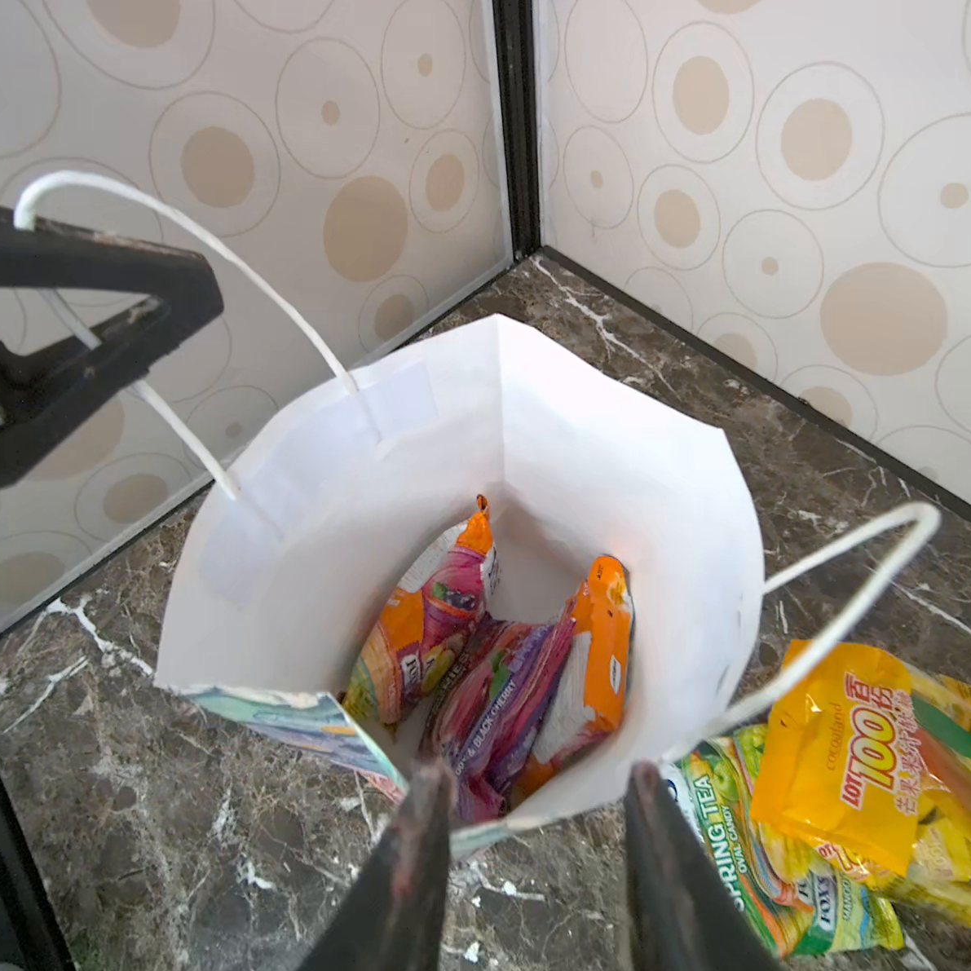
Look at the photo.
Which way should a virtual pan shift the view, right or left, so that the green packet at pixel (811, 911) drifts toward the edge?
left
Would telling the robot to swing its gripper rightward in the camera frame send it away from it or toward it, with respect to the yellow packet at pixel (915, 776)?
toward it
